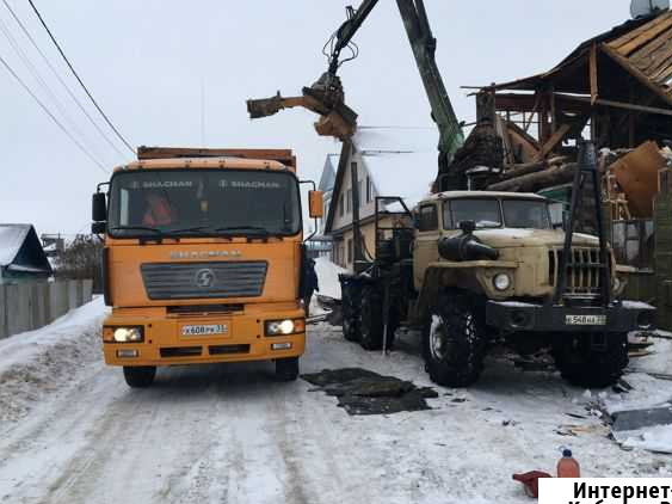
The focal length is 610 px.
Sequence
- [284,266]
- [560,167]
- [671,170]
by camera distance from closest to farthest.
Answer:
1. [284,266]
2. [671,170]
3. [560,167]

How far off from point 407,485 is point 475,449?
1002 millimetres

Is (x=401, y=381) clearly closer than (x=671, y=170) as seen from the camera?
Yes

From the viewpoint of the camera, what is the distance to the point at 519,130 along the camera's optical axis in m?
19.2

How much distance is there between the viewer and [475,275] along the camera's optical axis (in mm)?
7184

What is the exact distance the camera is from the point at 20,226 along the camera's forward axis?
28.4 m

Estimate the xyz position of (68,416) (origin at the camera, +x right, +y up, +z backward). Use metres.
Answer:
(-2.97, -1.82, -6.86)

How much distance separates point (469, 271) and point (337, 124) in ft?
35.0

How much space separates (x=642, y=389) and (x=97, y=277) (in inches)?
1095

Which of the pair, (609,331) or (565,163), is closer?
(609,331)

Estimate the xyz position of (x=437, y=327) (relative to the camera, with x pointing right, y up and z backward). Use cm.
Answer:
(128, -96, -775)

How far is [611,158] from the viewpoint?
41.0 feet

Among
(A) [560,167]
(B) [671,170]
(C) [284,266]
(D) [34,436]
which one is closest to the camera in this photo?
(D) [34,436]

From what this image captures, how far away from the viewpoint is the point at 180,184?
7.41 meters

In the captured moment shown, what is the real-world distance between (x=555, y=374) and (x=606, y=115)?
1121 centimetres

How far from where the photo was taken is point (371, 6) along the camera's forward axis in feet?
50.3

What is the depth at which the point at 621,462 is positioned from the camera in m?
4.78

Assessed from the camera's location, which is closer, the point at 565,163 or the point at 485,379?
the point at 485,379

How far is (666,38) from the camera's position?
49.9 ft

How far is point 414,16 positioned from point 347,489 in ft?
39.8

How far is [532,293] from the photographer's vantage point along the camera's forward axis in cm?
670

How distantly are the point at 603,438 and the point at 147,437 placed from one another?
4.18 metres

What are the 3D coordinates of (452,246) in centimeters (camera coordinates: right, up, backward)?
(143, 7, -748)
